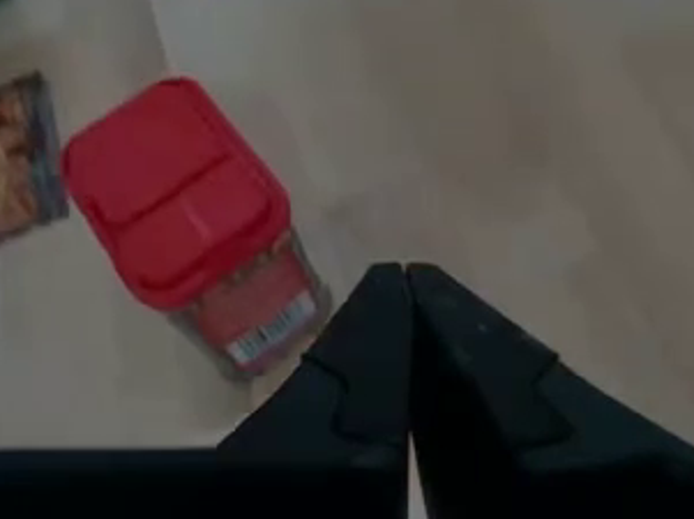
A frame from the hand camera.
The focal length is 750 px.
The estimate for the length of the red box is 9.3 cm.
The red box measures 4.7 cm across.
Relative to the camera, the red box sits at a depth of 20.6 cm.
